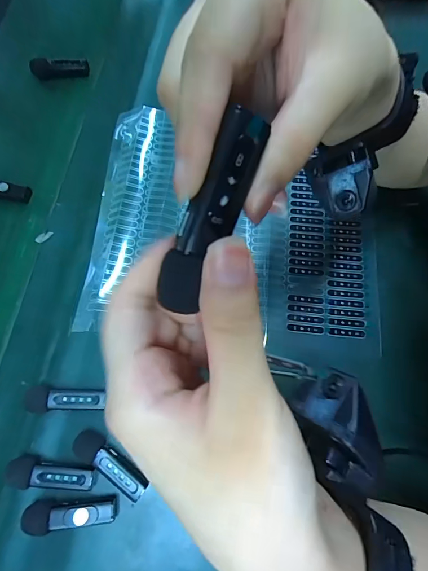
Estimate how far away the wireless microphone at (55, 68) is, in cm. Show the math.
Edge pixels: (29, 69), (89, 69)
True size across the view ≈ 6.8 cm
Apparent size = 89 − 29 = 60 px
Focal length ≈ 340 px
Distance from the camera = focal length × true size / apparent size = 340 × 6.8 / 60 = 38.5 cm
